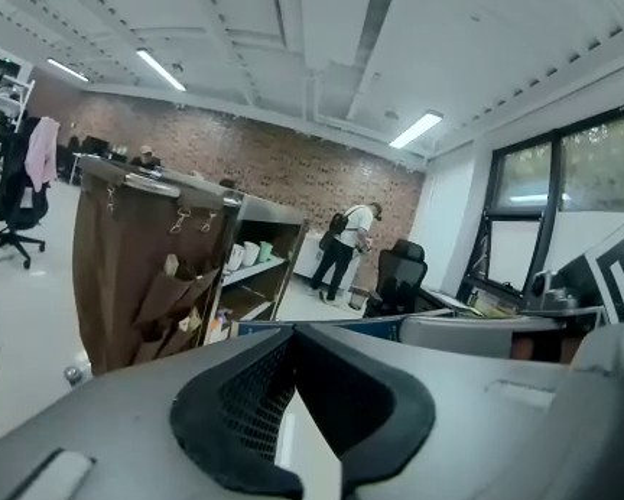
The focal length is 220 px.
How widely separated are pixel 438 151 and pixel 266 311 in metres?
3.67

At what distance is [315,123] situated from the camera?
3.36 m

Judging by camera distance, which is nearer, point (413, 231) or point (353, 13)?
point (353, 13)

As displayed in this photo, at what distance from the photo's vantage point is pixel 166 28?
5.133 ft

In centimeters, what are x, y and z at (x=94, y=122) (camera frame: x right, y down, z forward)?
(-495.1, -274.3, 297.0)

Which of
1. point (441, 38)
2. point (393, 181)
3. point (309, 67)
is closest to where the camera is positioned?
point (441, 38)

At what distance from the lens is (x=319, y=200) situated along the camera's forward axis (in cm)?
354.2

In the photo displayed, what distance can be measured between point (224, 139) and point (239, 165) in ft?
1.93

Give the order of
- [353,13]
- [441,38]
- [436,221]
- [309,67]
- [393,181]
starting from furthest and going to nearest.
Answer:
[393,181] > [436,221] > [309,67] > [441,38] > [353,13]

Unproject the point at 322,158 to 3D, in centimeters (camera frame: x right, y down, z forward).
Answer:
(20.9, -153.8, 347.2)

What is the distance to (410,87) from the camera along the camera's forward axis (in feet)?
6.67

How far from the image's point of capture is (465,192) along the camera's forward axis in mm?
2533

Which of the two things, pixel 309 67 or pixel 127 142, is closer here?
pixel 309 67

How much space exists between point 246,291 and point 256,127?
3.17 m

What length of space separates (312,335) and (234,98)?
171.56 inches

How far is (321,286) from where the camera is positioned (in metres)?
3.08

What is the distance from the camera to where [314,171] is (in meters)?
3.48

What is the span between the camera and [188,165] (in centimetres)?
332.9

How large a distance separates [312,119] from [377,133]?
1.12m

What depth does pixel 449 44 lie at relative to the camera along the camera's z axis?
123.4 centimetres

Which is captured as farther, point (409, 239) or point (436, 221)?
point (409, 239)

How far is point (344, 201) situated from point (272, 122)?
1.89 m

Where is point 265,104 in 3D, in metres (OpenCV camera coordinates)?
(-0.794, -2.575, 3.271)
